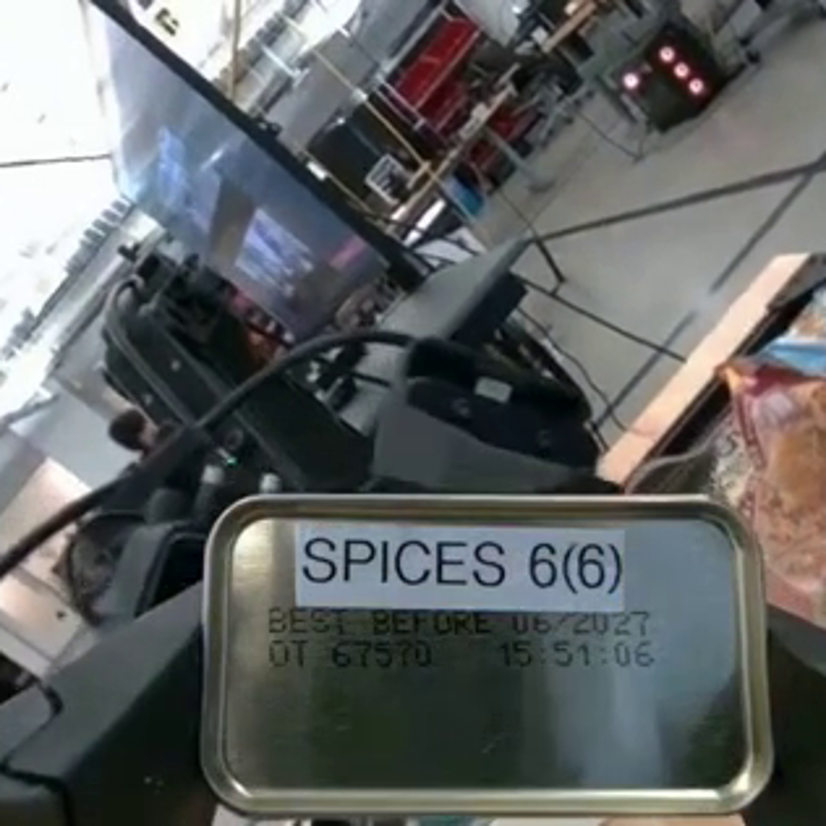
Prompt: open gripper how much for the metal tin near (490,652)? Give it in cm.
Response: ~3.2 cm

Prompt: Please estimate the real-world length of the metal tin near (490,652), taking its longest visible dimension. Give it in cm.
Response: ~5.7 cm

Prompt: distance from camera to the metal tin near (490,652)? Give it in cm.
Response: ~8.9 cm

